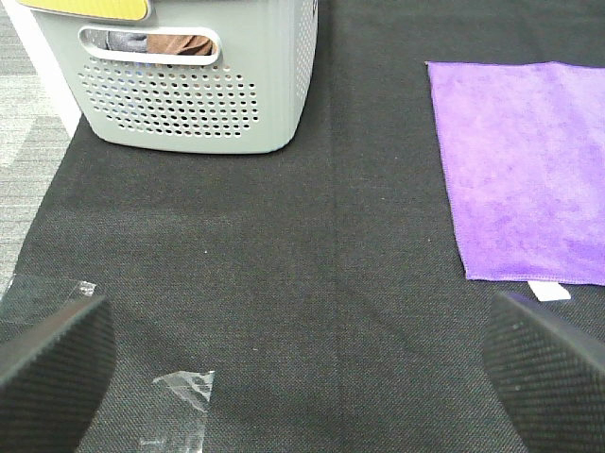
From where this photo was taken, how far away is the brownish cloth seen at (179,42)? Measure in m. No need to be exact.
I'd say 0.52 m.
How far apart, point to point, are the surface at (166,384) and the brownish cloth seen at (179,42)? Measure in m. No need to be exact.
I'd say 0.36 m.
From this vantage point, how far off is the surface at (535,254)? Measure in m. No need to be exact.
Looks like 0.42 m.
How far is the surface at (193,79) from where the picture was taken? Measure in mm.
Approximately 420 mm.
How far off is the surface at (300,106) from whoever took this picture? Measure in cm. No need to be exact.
Roughly 52 cm.
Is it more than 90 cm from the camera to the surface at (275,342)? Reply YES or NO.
NO
